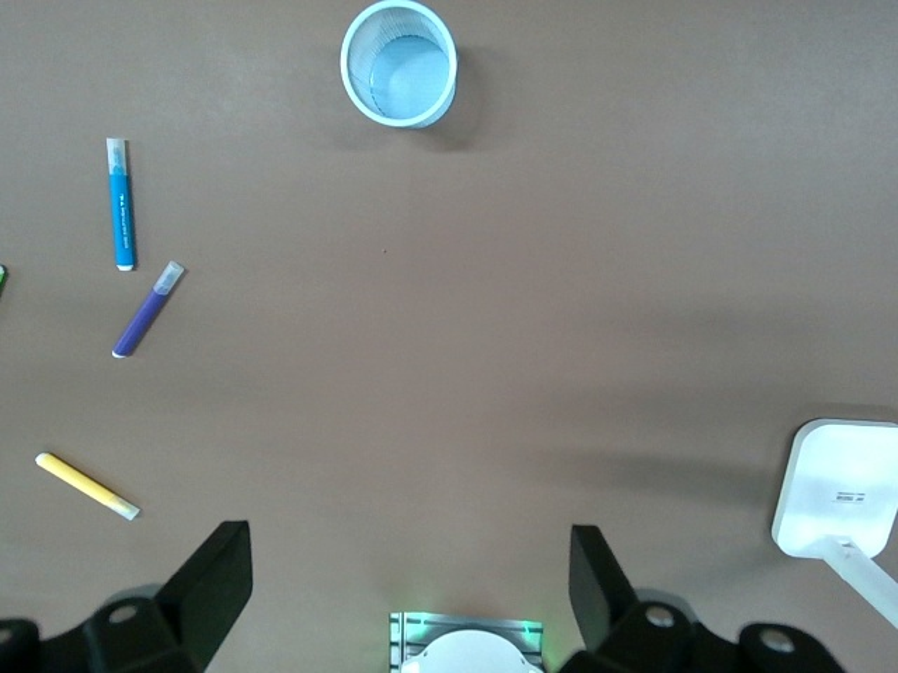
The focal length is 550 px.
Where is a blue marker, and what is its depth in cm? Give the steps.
Position in the image: (121, 202)
Opposite edges: (116, 137), (126, 270)
Span in pixels = √((126 − 116)² + (270 − 137)²) = 133 px
True span ≈ 13.4 cm
Depth = focal length × true span ÷ span in pixels = 550 × 13.4 ÷ 133 = 55.4 cm
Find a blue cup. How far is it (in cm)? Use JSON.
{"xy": [400, 65], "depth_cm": 50.2}
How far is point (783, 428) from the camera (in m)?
0.589
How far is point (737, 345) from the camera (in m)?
0.566
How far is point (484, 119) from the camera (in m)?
0.516
